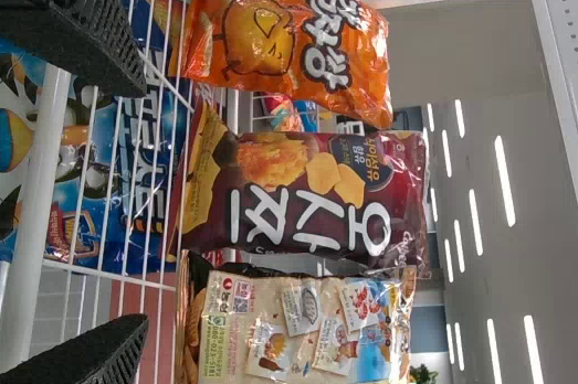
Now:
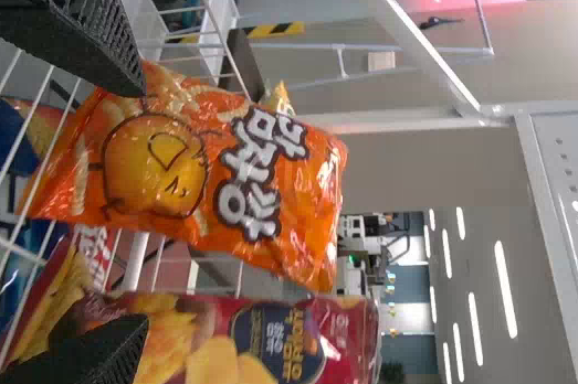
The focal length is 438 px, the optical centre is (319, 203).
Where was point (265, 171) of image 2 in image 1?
[335, 37]
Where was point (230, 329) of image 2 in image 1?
[329, 148]
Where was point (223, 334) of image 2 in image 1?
[326, 151]
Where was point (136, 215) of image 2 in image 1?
[247, 75]
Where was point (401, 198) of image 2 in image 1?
[406, 93]
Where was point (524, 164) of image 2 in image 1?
[534, 21]
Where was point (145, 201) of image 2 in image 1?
[255, 62]
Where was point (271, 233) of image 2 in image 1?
[345, 84]
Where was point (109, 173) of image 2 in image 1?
[229, 41]
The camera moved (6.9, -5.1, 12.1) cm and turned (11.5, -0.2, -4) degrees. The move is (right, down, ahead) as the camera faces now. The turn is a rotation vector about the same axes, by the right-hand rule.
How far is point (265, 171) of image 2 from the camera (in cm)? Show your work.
Match in image 1: (335, 37)
Lens distortion: small
With the camera's turn undone = (335, 37) rotated by (-11.5, 0.2, 4) degrees = (344, 133)
Disparity in x = 344 - 265 = 79 px
Pixels from centre = 344 - 319 = 25 px
Depth = (focal length * move right - pixels from centre * move ahead) / disparity = (438 * 6.9 - 25 * 12.1) / 79 = (3022.2 - 302.5) / 79 = 2719.7 / 79 = 34.4 cm
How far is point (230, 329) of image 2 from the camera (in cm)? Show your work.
Match in image 1: (329, 148)
Lens distortion: small
With the camera's turn undone = (329, 148) rotated by (-11.5, 0.2, 4) degrees = (331, 237)
Disparity in x = 331 - 230 = 101 px
Pixels from centre = 331 - 319 = 12 px
Depth = (focal length * move right - pixels from centre * move ahead) / disparity = (438 * 6.9 - 12 * 12.1) / 101 = (3022.2 - 145.2) / 101 = 2877 / 101 = 28.5 cm
